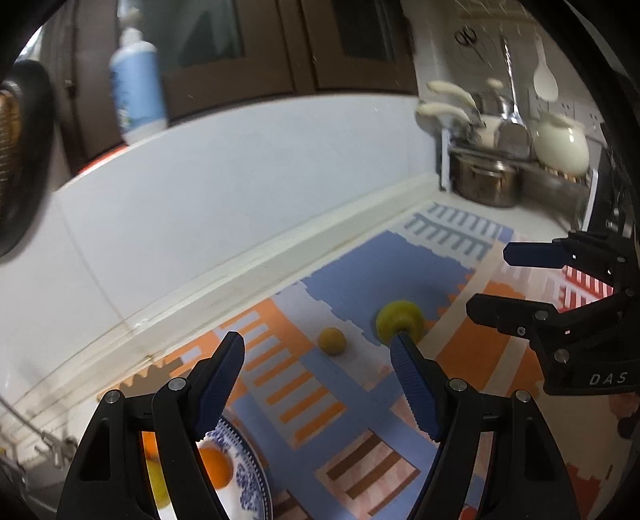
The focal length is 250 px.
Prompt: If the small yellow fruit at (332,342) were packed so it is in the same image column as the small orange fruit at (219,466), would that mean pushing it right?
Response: no

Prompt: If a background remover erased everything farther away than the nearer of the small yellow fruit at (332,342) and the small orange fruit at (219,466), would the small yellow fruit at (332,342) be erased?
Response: yes

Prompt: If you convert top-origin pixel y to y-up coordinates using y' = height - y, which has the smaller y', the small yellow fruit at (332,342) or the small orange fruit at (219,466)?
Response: the small orange fruit

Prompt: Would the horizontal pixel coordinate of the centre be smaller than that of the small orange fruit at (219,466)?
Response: no

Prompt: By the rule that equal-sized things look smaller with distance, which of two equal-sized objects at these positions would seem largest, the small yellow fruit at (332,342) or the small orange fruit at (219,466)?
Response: the small orange fruit

